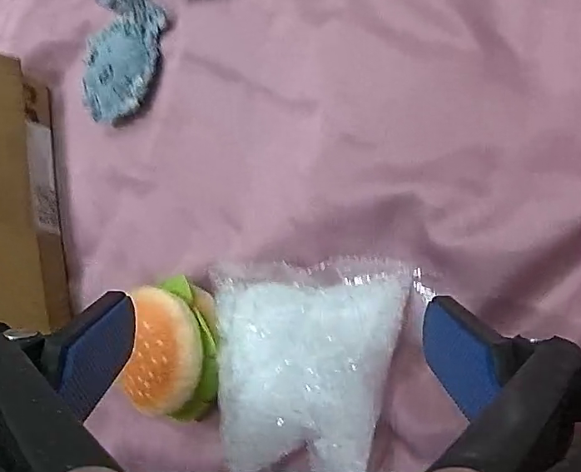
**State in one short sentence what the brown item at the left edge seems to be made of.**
It seems to be made of cardboard.

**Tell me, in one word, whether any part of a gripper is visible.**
Yes

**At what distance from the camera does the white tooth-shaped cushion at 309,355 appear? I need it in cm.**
About 18.9 cm

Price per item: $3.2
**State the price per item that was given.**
$3.2 per item

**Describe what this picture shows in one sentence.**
A gripper with two blue-padded fingers is over a pink cloth holding a toy burger and a white bubble-wrapped object, with a fuzzy blue-grey item and part of a brown box farther off.

